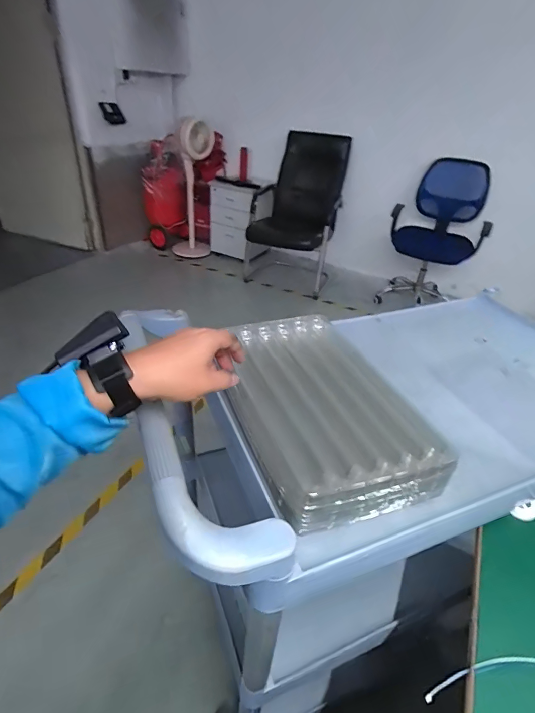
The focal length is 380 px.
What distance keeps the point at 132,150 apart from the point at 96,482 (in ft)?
5.997

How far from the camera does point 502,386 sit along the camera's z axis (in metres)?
0.758

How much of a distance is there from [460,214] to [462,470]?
219.6 centimetres

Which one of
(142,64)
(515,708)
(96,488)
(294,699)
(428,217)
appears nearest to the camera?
(515,708)

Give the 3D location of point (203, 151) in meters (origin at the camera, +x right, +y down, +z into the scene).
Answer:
(-0.422, -1.352, 2.526)

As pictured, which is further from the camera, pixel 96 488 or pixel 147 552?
pixel 96 488

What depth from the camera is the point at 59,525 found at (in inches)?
46.94

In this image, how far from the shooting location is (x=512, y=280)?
7.435ft

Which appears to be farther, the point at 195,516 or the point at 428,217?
the point at 428,217

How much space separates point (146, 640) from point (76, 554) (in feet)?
1.093

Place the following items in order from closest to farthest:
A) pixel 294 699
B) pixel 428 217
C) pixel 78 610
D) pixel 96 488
pixel 294 699 < pixel 78 610 < pixel 96 488 < pixel 428 217

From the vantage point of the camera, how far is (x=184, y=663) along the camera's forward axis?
36.68 inches

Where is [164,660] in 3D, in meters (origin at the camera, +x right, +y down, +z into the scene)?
(-0.252, 0.743, 0.937)

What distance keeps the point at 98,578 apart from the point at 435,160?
2503 mm

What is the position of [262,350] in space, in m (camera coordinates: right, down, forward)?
(-0.008, -0.011, 0.646)

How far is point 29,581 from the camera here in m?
1.077

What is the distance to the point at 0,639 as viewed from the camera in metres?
0.973

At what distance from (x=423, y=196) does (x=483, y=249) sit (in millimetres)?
480

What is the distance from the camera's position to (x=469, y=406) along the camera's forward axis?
0.733 metres

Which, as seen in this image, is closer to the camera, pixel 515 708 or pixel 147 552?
pixel 515 708

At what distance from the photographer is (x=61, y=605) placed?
103.1 centimetres

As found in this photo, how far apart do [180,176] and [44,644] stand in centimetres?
246.5

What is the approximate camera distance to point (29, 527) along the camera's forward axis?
1161 millimetres
